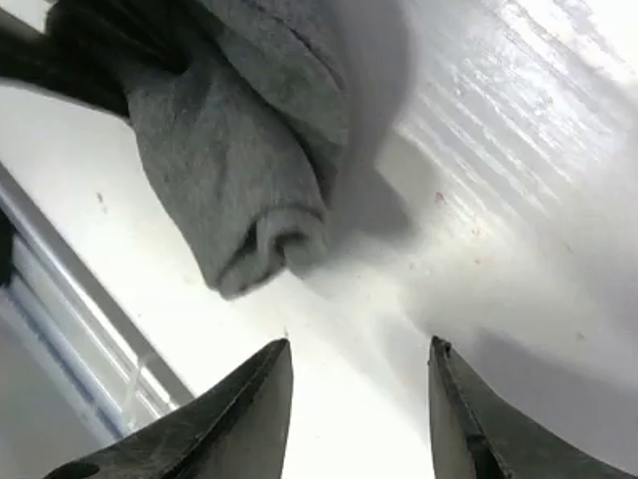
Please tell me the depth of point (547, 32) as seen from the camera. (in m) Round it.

0.12 m

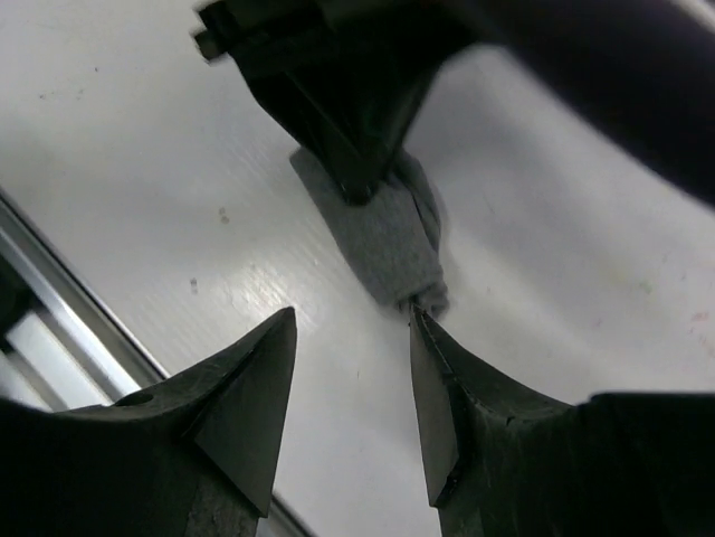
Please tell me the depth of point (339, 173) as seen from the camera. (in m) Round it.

0.20 m

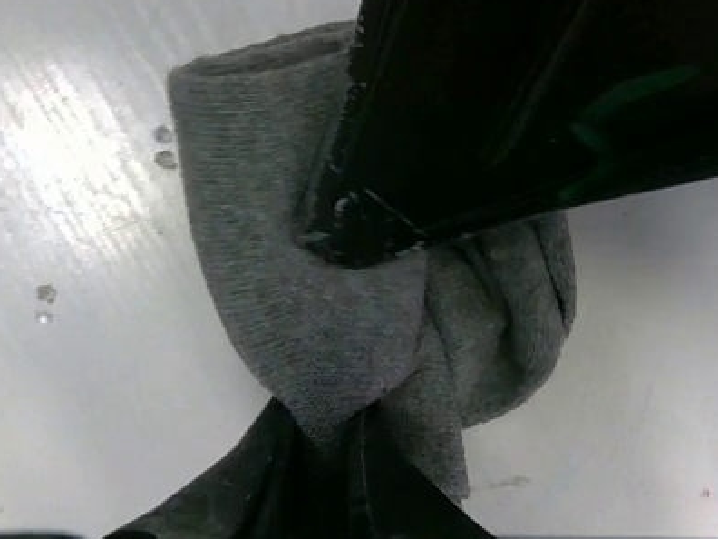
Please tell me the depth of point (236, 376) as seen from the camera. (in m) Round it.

0.16 m

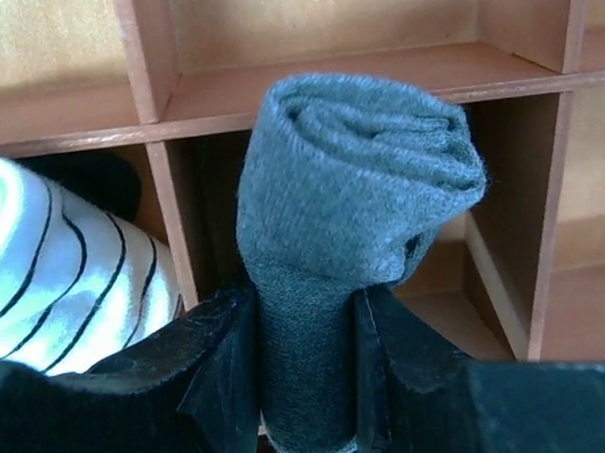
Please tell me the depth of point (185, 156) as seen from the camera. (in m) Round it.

0.13 m

